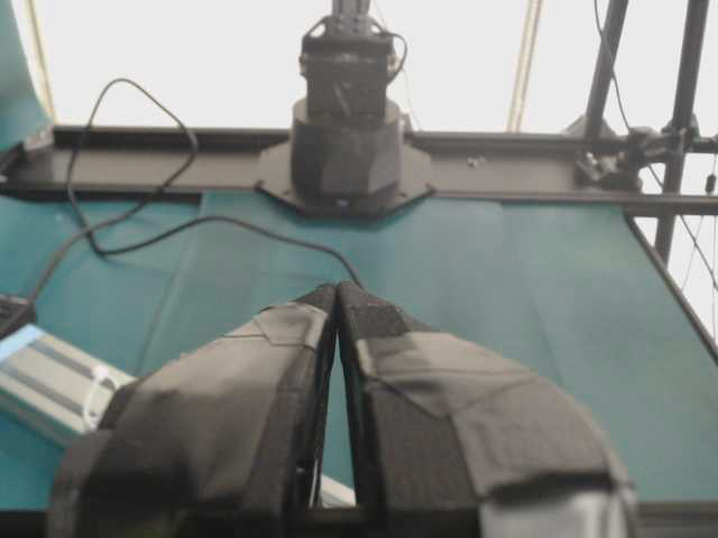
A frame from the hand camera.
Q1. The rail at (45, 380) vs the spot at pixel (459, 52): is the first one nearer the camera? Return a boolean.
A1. True

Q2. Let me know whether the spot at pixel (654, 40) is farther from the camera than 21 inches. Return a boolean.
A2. True

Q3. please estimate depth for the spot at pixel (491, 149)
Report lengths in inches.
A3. 34.5 inches

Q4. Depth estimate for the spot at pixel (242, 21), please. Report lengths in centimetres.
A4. 127.1 centimetres

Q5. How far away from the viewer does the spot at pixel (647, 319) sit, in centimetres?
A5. 60.9 centimetres

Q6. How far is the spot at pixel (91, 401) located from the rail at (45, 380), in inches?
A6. 2.4 inches

